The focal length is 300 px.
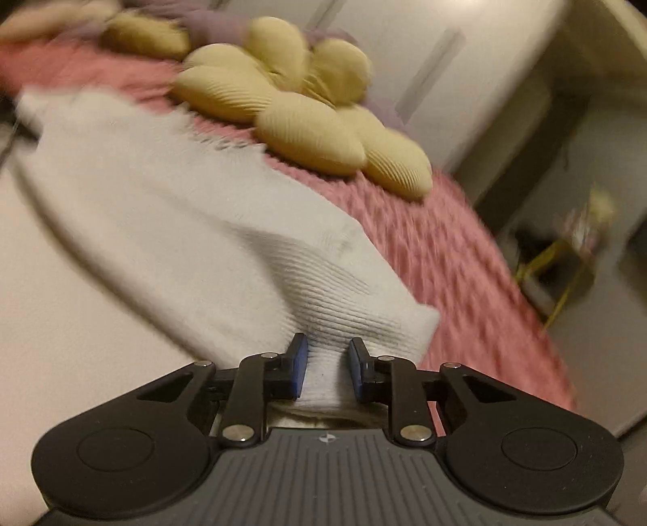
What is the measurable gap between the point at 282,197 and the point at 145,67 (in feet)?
1.757

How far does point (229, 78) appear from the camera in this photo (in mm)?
344

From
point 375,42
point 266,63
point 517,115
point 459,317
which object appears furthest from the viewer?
point 517,115

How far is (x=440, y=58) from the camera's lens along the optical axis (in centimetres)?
149.9

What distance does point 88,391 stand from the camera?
0.250ft

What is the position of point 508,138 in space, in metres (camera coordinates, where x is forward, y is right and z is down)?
(2.983, 2.253, -1.670)

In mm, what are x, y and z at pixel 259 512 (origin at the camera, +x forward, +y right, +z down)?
(36, -11, 38)

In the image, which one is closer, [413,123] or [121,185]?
[121,185]

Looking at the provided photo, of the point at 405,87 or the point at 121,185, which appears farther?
the point at 405,87

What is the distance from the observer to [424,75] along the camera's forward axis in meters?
1.591

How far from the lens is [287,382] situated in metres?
0.090

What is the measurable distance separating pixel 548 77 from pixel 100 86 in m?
4.268

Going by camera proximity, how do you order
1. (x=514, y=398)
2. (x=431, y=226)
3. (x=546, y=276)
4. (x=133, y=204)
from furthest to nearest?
(x=546, y=276)
(x=431, y=226)
(x=133, y=204)
(x=514, y=398)

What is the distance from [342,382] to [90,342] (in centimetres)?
10.5

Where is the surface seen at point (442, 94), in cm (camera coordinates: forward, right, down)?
(163.8, 76.4, -118.1)

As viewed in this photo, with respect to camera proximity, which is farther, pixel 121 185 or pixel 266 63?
pixel 266 63

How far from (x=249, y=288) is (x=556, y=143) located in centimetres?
354.3

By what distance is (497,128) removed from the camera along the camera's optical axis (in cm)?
295.9

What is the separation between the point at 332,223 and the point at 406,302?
9.0 centimetres

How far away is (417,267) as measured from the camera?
273 millimetres

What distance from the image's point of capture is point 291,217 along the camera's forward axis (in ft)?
0.746

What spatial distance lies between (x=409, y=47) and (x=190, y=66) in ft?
5.659

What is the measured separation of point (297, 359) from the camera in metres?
0.103
